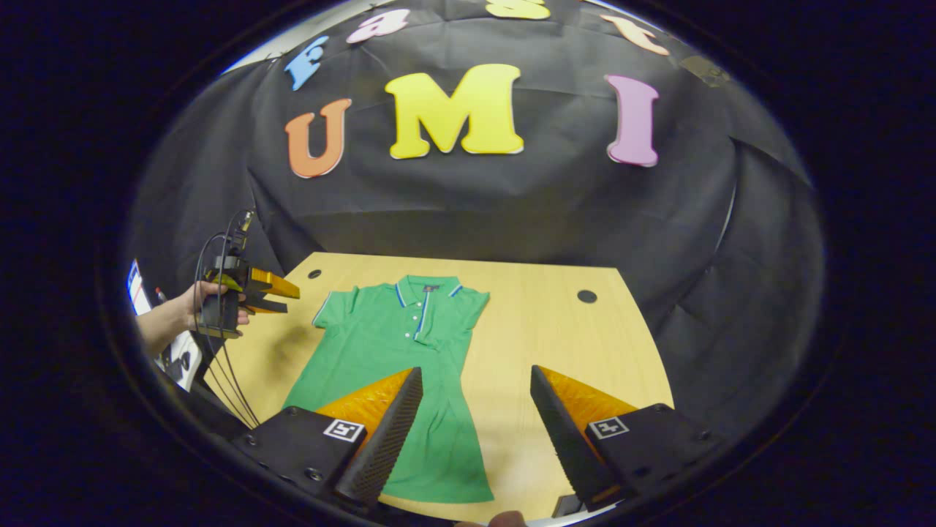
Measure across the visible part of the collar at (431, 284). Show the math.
Actual size ≈ 16.9 cm
Edges: (396, 292), (458, 279)
Apparent size = √((458 − 396)² + (292 − 279)²) = 63 px
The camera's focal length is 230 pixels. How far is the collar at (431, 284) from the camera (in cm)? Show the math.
Distance = focal length × actual size / apparent size = 230 × 16.9 / 63 = 61.7 cm
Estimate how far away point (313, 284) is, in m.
0.635
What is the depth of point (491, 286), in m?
0.608
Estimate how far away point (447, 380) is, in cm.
36.7
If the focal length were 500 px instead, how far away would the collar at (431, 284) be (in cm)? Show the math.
Distance = focal length × actual size / apparent size = 500 × 16.9 / 63 = 134.1 cm
